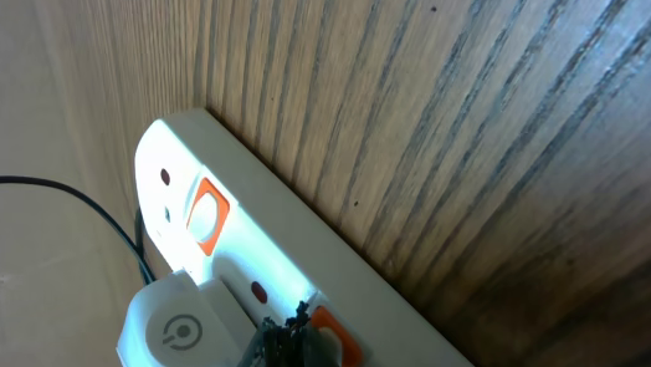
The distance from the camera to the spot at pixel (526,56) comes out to 65 millimeters.
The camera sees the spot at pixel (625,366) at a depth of 69 millimeters.
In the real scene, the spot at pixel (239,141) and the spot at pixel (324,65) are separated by 52 millimeters, point to point.
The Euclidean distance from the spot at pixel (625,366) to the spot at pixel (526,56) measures 54 millimeters.
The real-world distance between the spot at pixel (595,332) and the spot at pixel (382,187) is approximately 48 millimeters.
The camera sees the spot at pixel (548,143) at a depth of 67 millimeters.
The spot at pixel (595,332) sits 71 millimeters from the camera.
